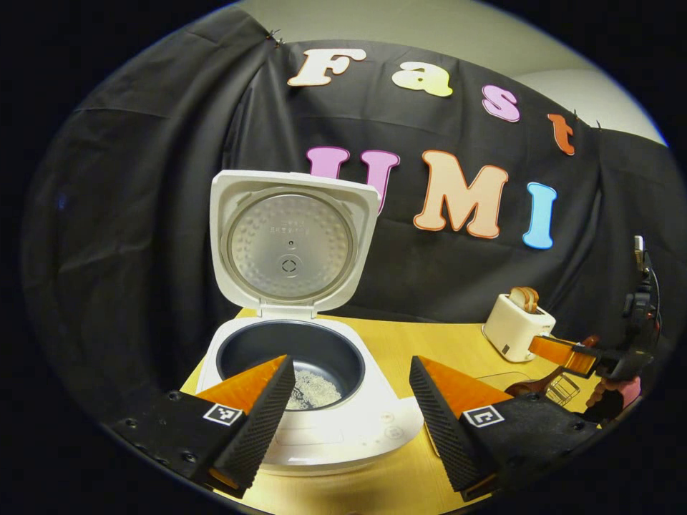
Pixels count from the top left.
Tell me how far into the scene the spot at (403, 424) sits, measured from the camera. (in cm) Its depth is about 14.1 centimeters.
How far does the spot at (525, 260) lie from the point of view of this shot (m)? That's 0.652 meters.
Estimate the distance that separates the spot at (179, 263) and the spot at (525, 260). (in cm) My estimate is 114.9 centimeters.
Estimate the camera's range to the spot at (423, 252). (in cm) 69.4 centimeters, roughly.
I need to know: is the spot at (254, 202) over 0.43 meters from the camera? no
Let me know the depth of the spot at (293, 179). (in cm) That's 25.6 centimeters.
